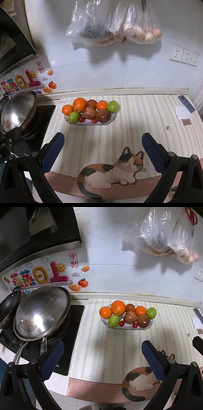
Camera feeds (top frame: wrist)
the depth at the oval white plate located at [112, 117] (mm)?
471 mm.
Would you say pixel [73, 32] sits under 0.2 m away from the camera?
No.
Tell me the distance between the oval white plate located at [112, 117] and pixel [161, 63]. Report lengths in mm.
404 mm.
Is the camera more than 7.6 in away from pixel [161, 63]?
Yes.
